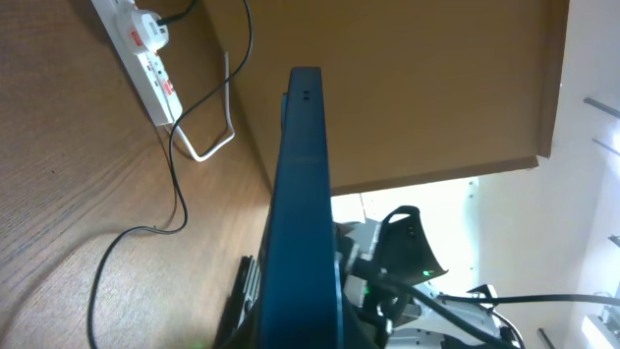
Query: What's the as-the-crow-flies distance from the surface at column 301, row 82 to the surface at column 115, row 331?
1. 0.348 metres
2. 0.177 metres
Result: 1
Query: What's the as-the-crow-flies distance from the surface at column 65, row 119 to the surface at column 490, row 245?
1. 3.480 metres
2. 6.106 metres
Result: 1
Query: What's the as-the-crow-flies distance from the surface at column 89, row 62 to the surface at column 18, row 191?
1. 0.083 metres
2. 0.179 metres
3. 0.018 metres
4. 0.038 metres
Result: 2
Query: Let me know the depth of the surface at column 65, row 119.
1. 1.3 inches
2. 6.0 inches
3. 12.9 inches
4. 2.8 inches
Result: 3
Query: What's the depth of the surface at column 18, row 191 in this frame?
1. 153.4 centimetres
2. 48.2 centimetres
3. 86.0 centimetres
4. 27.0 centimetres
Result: 4
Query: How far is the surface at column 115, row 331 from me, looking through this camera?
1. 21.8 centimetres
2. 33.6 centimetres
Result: 2
